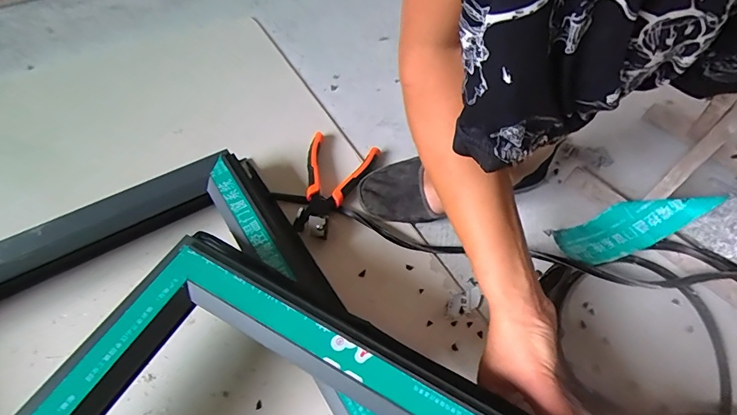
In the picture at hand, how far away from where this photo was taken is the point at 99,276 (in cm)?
46.4

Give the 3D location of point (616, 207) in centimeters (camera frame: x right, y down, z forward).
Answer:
(31.9, 0.0, 53.2)

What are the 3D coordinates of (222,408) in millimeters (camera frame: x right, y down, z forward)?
(-140, 193, 397)

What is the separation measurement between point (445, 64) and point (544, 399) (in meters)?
0.268

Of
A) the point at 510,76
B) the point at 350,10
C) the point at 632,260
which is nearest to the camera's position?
the point at 510,76

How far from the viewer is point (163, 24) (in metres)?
0.764

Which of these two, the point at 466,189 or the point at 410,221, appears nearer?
the point at 466,189

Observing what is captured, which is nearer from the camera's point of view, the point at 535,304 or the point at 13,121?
the point at 535,304

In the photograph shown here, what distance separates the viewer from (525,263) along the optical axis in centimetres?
34.8

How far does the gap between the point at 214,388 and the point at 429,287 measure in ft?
0.817

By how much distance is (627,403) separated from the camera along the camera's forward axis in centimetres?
41.9

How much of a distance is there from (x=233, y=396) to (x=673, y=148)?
0.651 m

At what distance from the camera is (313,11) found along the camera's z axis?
30.84 inches

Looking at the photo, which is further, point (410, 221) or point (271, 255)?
point (410, 221)

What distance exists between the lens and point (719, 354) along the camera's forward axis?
45.6 cm

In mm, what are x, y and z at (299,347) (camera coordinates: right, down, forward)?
(-50, 102, 301)

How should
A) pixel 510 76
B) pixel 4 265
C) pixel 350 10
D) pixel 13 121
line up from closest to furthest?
pixel 510 76 → pixel 4 265 → pixel 13 121 → pixel 350 10

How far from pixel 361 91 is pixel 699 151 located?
45.7 centimetres

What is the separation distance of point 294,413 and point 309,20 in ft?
2.171

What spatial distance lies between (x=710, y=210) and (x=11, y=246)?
2.469 feet

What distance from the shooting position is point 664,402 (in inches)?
16.67

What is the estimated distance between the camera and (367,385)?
0.290 metres

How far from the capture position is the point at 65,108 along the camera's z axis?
27.65 inches
